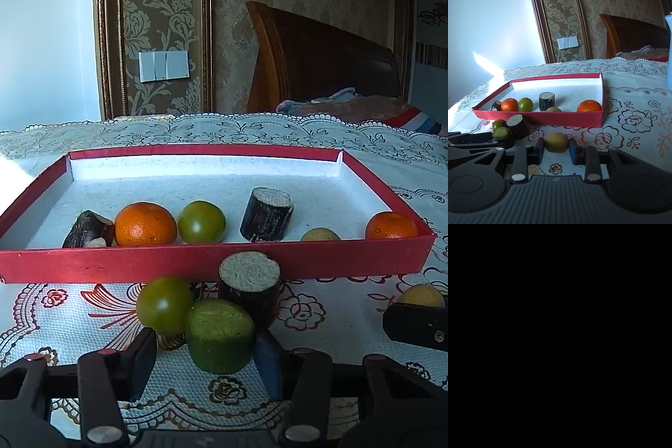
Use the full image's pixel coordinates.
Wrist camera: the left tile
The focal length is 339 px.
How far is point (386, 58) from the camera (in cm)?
189.5
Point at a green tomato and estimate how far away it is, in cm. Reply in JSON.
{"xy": [163, 304], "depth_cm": 16.4}
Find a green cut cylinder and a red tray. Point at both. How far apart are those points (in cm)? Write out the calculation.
Green cut cylinder: at (220, 338), depth ≈ 14.5 cm
Red tray: at (208, 265), depth ≈ 20.1 cm
Gap across the image ≈ 3.1 cm
Depth gap = 20.1 - 14.5 = 5.6 cm
Total distance = √(gap across the image² + depth gap²) = √(3.1² + 5.6²) = 6.4 cm
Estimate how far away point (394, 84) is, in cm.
202.8
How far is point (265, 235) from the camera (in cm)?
24.1
